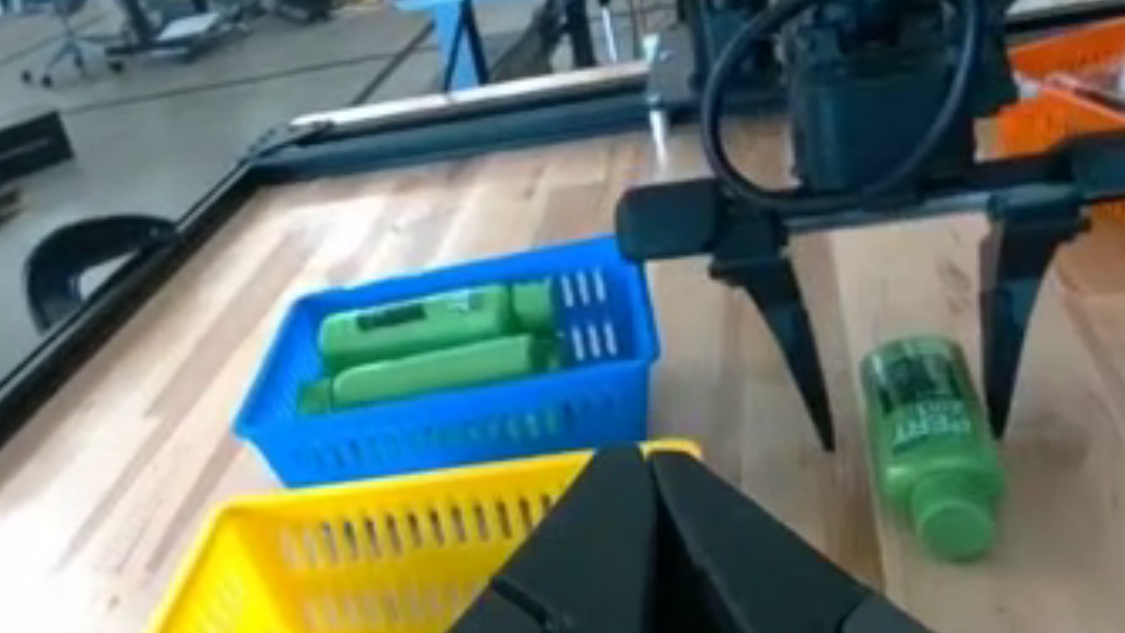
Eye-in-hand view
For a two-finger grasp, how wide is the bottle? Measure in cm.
3.9 cm
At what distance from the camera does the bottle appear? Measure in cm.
35.7 cm
